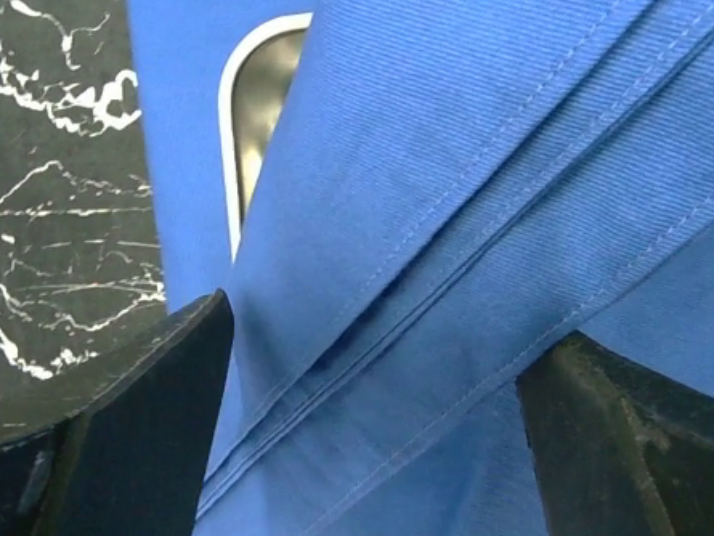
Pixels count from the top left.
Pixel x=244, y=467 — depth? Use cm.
17.0 centimeters
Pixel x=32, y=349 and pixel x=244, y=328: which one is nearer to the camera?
Pixel x=244, y=328
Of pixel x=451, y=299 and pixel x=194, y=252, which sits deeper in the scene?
Pixel x=194, y=252
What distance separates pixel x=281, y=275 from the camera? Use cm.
14.8 centimeters
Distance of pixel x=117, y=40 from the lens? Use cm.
28.5 centimeters
